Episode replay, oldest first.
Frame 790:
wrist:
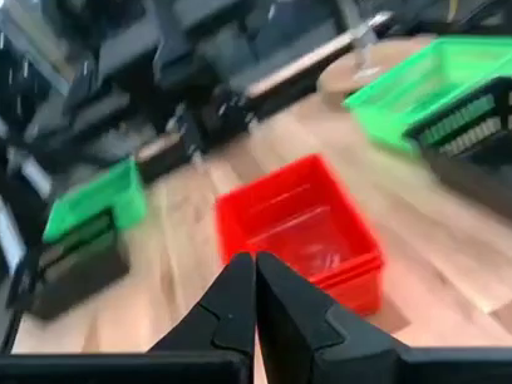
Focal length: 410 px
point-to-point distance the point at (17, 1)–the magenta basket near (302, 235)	137.3 inches
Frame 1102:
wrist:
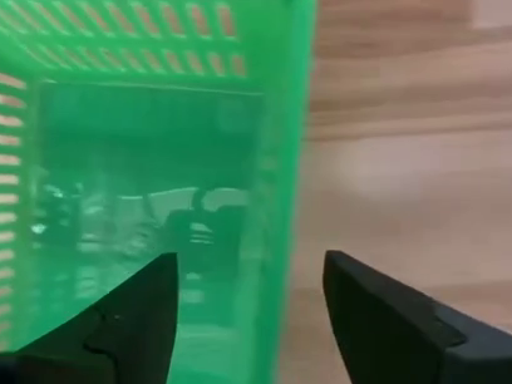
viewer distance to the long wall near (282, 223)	3.9 inches
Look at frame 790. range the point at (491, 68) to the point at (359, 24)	7.9 inches
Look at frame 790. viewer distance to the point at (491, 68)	17.2 inches
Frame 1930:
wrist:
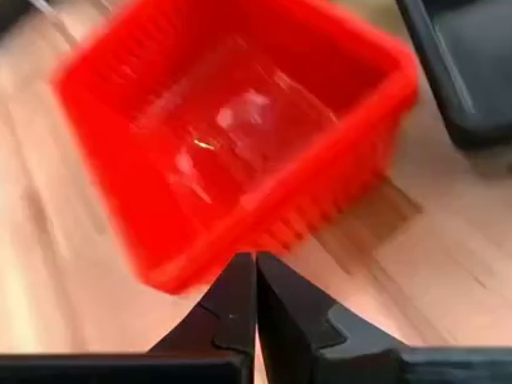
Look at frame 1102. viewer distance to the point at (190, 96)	5.7 inches
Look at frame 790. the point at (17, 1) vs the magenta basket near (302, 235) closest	The magenta basket near (302, 235)
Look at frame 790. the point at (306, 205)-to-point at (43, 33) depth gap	104.2 inches
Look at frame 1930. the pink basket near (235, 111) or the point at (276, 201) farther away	The pink basket near (235, 111)
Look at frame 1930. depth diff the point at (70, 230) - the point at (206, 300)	7.8 inches
